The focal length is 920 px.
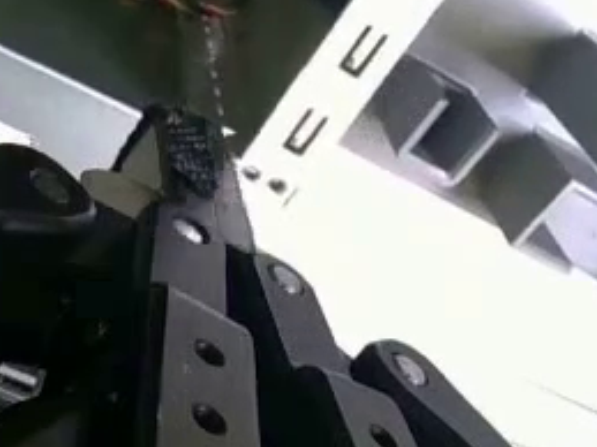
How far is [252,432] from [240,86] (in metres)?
0.171

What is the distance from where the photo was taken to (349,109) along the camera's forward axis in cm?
20.6

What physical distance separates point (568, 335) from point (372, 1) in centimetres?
33.9

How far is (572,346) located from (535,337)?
22mm

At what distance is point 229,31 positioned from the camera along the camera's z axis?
278mm

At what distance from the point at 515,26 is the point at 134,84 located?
20.7 centimetres

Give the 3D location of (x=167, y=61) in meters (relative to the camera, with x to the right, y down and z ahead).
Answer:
(-0.036, -0.045, 0.251)

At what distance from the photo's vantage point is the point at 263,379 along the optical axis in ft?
0.357

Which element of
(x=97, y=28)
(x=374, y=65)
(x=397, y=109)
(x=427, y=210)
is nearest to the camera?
(x=374, y=65)

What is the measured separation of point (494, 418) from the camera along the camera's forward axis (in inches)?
20.47

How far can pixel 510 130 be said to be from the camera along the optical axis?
0.410 metres

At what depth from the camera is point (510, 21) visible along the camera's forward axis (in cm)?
38.2

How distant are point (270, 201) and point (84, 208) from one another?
0.110 m

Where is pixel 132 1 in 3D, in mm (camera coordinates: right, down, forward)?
(-50, -68, 274)

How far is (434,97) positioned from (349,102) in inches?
6.45

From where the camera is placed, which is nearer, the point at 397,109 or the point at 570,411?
the point at 397,109

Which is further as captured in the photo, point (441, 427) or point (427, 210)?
point (427, 210)

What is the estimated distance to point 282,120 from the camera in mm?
205

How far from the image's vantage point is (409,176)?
0.419 meters

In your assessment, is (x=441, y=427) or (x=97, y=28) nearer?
(x=441, y=427)

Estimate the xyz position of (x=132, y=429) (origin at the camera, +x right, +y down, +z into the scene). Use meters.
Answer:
(-0.014, 0.018, 0.078)

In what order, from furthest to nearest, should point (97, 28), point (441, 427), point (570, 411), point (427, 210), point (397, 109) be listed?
1. point (570, 411)
2. point (427, 210)
3. point (397, 109)
4. point (97, 28)
5. point (441, 427)

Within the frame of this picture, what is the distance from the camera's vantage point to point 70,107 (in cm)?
21.2
